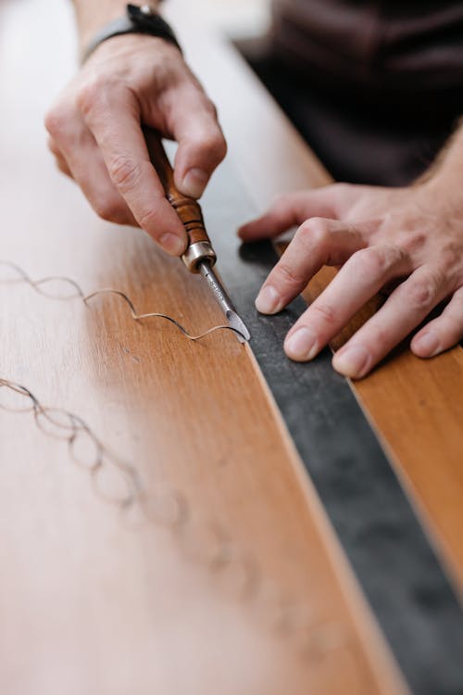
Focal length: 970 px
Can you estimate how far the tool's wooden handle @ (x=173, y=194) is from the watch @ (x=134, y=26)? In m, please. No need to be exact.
Approximately 0.14 meters.

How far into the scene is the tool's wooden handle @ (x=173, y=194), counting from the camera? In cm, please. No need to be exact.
Approximately 53 centimeters.

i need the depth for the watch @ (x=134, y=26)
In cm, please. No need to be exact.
Approximately 60 centimeters.

